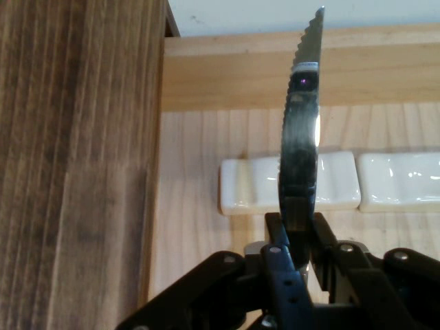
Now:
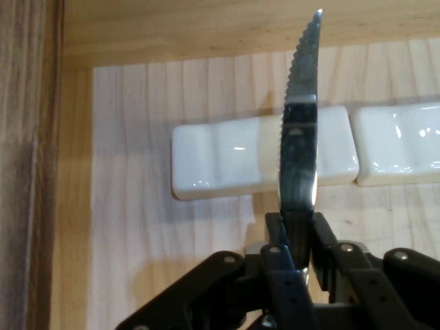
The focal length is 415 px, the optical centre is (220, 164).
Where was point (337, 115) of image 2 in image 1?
[346, 158]
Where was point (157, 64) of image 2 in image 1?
[210, 112]
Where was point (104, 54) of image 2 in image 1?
[173, 104]
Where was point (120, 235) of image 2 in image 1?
[178, 239]
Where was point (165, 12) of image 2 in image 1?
[223, 80]
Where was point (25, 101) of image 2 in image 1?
[142, 142]
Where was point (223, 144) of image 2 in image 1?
[259, 175]
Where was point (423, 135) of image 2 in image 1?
[410, 176]
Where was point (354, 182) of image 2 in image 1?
[357, 209]
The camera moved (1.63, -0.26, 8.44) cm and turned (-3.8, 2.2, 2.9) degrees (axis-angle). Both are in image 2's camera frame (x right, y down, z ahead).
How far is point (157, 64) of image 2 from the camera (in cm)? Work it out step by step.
Match in image 1: (210, 112)
Lens distortion: small
With the camera's turn undone = (210, 112) rotated by (3.8, -2.2, -2.9) degrees = (190, 85)
Shift in x = 190 - 157 = 33 px
Pixels from centre = 190 - 220 = -30 px
Depth = (focal length · move right - pixels from centre · move ahead) / shift = (415 · 1.63 - (-30) · 8.44) / 33 = (676.45 - (-253.2)) / 33 = 929.65 / 33 = 28.2 cm
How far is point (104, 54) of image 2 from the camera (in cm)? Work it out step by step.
Match in image 1: (173, 104)
Lens distortion: small
With the camera's turn undone = (173, 104) rotated by (3.8, -2.2, -2.9) degrees = (152, 78)
Shift in x = 152 - 104 = 48 px
Pixels from centre = 152 - 220 = -68 px
Depth = (focal length · move right - pixels from centre · move ahead) / shift = (415 · 1.63 - (-68) · 8.44) / 48 = (676.45 - (-573.92)) / 48 = 1250.37 / 48 = 26.0 cm
